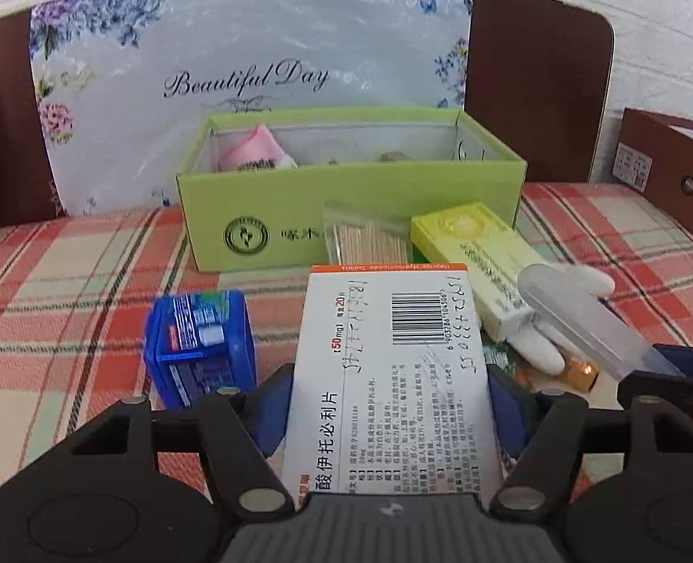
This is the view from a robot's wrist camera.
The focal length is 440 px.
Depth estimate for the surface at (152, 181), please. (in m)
around 0.452 m
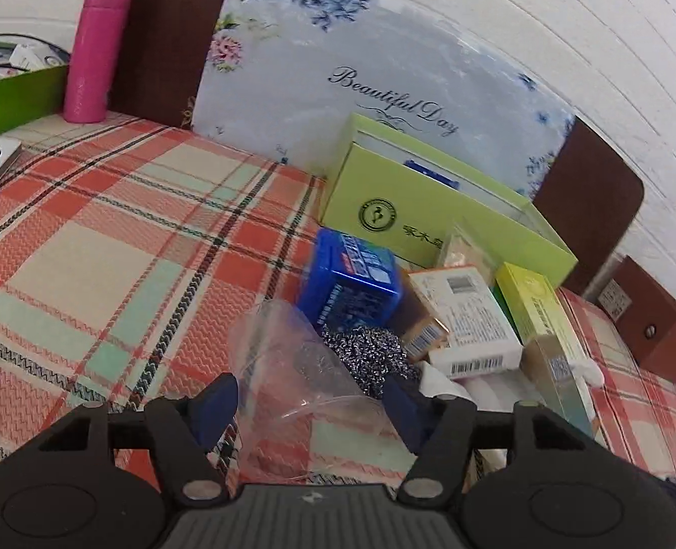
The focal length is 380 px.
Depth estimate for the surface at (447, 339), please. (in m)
around 0.242 m
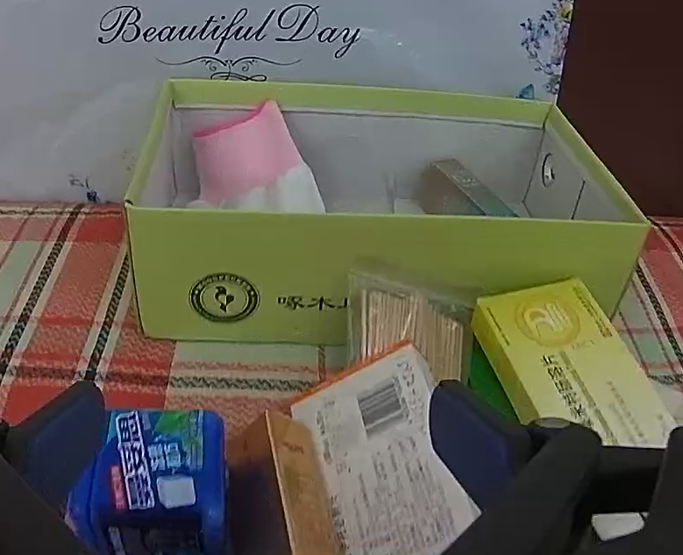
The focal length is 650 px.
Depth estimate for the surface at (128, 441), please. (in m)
around 0.234 m
